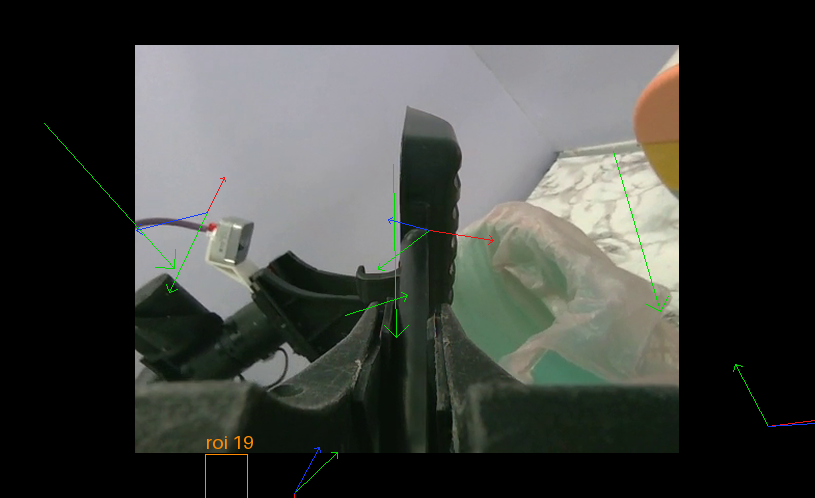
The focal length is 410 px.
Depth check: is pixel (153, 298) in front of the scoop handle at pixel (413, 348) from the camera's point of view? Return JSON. {"answer": false}
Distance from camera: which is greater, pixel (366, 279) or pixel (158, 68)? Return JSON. {"answer": "pixel (158, 68)"}
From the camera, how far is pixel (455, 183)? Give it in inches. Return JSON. {"answer_in": 7.2}
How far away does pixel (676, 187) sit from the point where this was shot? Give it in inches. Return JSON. {"answer_in": 17.9}
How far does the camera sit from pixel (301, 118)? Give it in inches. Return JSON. {"answer_in": 30.3}
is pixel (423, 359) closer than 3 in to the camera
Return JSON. {"answer": false}
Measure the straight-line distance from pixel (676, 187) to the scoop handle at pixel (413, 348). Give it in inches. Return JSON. {"answer_in": 18.7}
